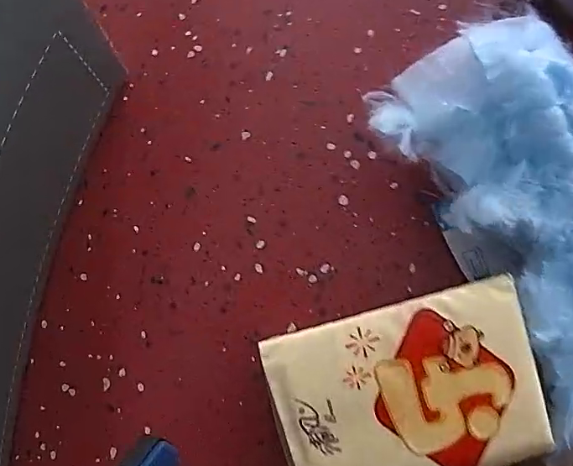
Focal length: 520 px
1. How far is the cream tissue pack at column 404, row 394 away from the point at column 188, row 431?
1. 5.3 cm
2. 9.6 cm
2
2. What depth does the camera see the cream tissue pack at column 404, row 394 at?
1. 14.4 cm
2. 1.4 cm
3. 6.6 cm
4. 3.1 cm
1
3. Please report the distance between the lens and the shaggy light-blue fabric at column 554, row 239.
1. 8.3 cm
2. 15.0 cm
2
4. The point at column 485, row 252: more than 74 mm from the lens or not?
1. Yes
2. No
1
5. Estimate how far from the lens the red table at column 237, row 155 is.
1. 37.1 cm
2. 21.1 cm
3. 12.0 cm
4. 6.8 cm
2
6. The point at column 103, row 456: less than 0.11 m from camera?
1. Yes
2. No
2
